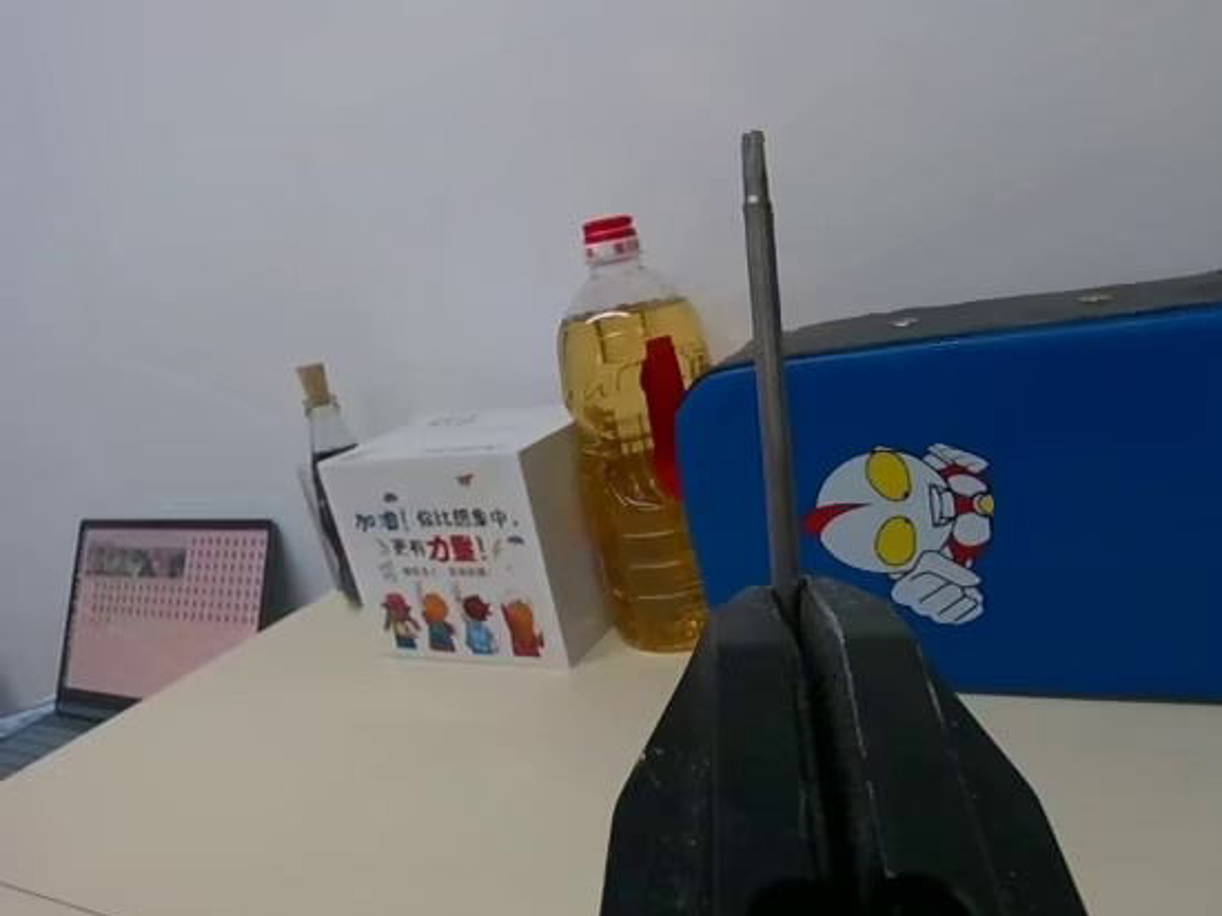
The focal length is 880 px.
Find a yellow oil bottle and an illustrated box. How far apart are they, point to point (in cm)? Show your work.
Yellow oil bottle: pixel (630, 464), depth ≈ 52.8 cm
Illustrated box: pixel (469, 535), depth ≈ 55.5 cm
Difference across the image ≈ 11.3 cm
Depth difference = 55.5 − 52.8 = 2.7 cm
Distance = √(difference across the image² + depth difference²) = √(11.3² + 2.7²) = 11.6 cm
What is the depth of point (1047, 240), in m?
0.481
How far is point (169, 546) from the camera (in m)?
0.928
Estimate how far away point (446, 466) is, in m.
0.541
